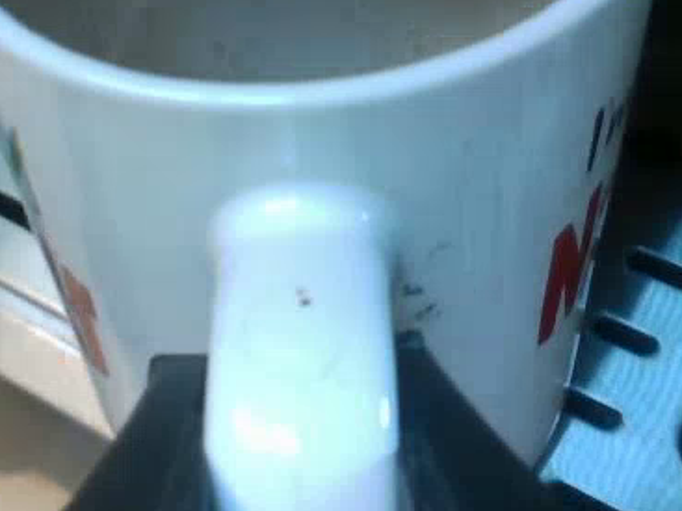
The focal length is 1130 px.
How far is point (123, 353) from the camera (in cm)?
14.3
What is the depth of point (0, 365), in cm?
20.6
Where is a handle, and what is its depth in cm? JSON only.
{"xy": [300, 406], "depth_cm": 9.1}
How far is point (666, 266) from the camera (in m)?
0.204
